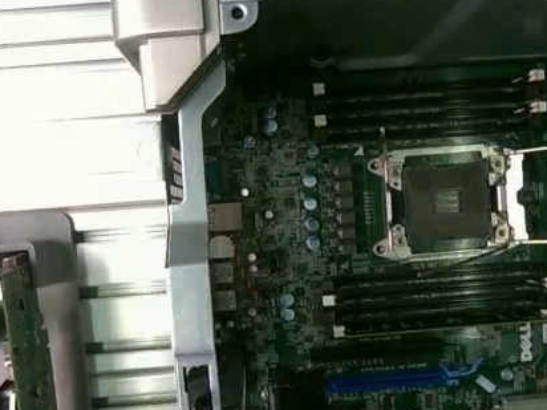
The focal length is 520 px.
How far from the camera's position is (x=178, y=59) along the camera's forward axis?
8.03 inches

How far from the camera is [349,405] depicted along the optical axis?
34.8cm

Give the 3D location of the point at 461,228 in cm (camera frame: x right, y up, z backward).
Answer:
(12.6, -1.6, -35.1)

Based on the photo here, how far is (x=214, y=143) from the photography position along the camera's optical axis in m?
0.346

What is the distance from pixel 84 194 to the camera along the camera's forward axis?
365mm

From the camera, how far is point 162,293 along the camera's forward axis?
365 mm

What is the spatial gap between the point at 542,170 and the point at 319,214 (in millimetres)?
155

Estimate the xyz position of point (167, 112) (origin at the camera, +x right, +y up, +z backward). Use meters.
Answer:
(-0.043, 0.038, -0.215)

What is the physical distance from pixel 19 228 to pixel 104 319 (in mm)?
86

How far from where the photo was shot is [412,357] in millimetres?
350

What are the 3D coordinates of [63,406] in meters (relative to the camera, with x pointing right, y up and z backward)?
(-0.148, -0.142, -0.357)

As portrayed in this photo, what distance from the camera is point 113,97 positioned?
1.201 feet

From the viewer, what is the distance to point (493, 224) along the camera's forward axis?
352mm

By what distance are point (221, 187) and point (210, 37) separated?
14.9cm

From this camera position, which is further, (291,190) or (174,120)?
(291,190)

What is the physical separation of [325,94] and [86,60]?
168mm

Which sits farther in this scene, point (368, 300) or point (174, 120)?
point (368, 300)

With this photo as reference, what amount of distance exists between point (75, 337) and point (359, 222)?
21.3cm

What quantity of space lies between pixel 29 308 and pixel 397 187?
0.809 ft

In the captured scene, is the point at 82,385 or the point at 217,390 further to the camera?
the point at 82,385

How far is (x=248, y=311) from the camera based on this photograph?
0.342 m
